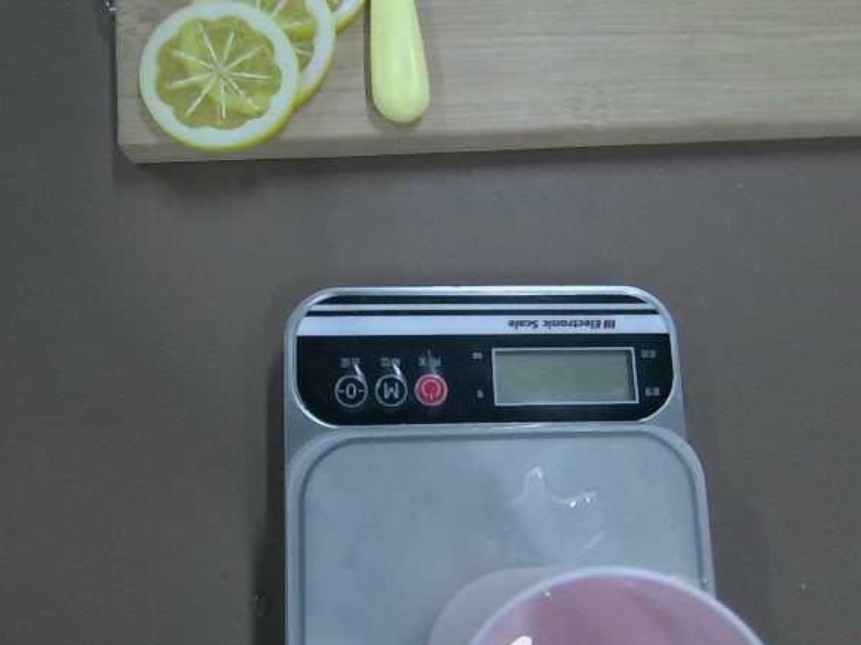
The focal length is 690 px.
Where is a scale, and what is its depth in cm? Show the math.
Location: (477, 433)
Opposite edges: (287, 500), (704, 497)
Span in the image = sqrt((704 - 287)^2 + (500 - 497)^2) = 417 px
True span ≈ 14.3 cm
Distance = focal length * true span / span in the image = 690 * 14.3 / 417 = 23.7 cm
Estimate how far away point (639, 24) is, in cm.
28.6
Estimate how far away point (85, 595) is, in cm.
25.1
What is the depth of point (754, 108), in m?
0.28
